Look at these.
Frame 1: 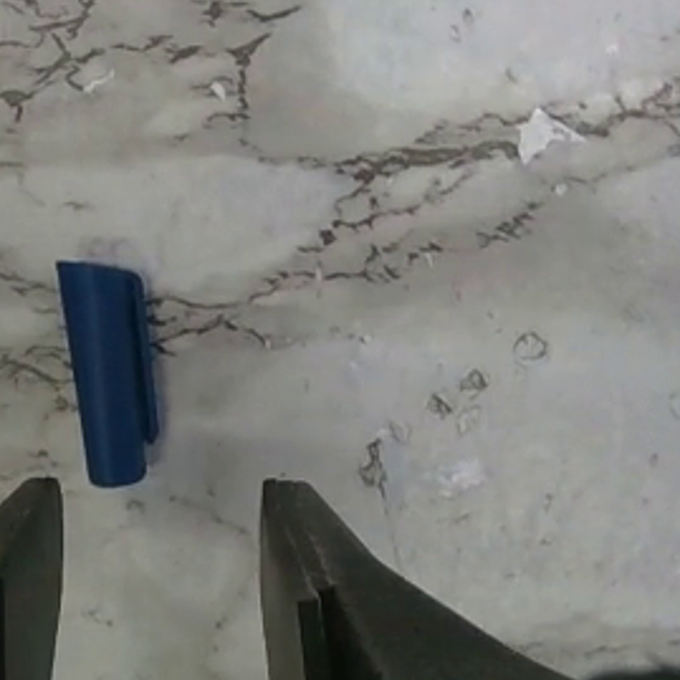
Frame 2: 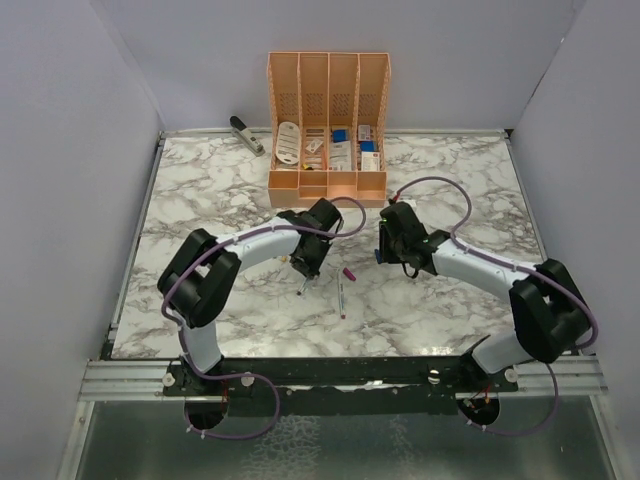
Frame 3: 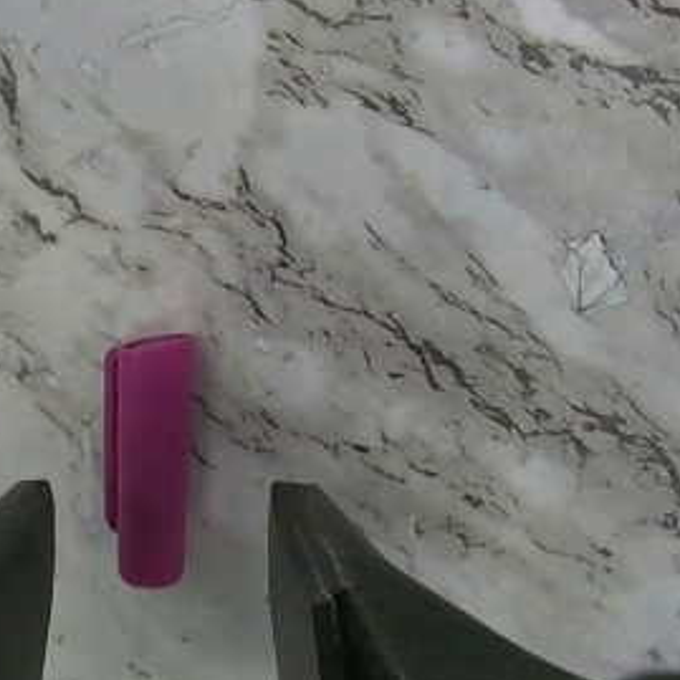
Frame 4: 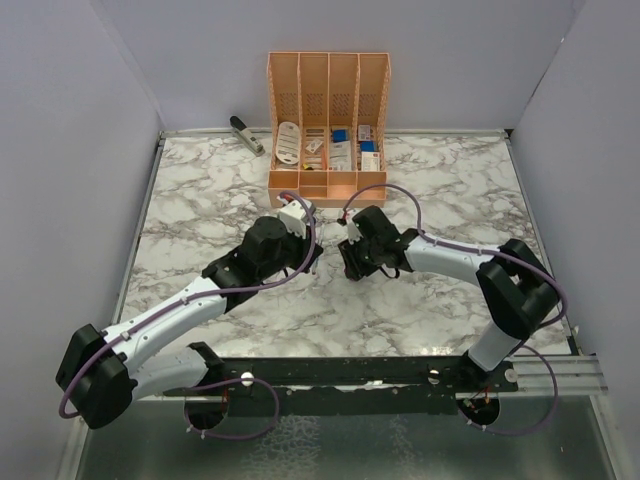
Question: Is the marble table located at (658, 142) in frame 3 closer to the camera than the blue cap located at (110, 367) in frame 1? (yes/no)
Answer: Yes

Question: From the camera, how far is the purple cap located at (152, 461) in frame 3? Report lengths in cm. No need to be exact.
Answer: 15 cm

